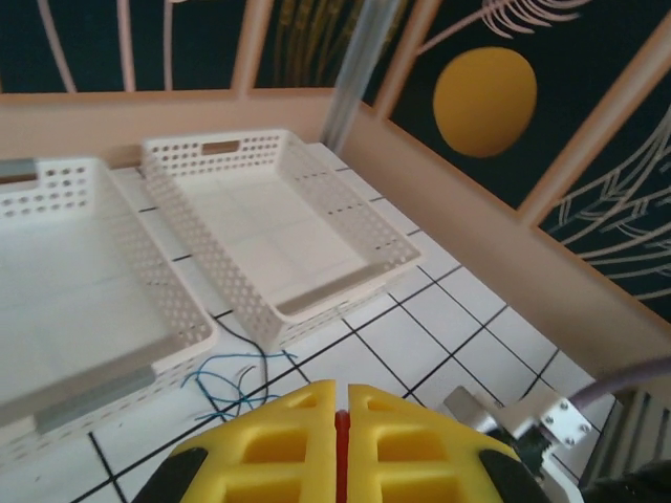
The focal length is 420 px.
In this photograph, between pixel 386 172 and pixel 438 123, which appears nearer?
pixel 438 123

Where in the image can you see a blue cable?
(241, 395)

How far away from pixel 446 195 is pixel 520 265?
0.607 feet

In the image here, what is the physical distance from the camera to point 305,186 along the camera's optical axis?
0.700 meters

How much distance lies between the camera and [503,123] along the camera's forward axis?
26.80 inches

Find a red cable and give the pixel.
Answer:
(341, 445)

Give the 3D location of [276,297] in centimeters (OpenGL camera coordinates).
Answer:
(-7.3, -5.5, -52.7)

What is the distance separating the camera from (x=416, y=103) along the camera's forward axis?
30.51 inches

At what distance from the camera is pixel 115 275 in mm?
467

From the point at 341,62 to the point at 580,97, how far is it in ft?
1.398

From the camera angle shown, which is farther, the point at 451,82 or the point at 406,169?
the point at 406,169

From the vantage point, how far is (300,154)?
69.3cm

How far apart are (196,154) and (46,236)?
8.84 inches

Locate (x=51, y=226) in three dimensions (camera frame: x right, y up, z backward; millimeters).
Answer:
(-332, 32, -484)

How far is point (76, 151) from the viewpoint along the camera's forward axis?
560 mm

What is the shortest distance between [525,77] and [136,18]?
556mm

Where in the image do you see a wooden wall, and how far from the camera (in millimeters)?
[503,252], 740 millimeters

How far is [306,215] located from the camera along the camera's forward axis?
2.216 feet

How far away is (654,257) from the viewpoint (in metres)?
0.591

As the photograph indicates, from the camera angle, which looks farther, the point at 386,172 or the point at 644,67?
the point at 386,172
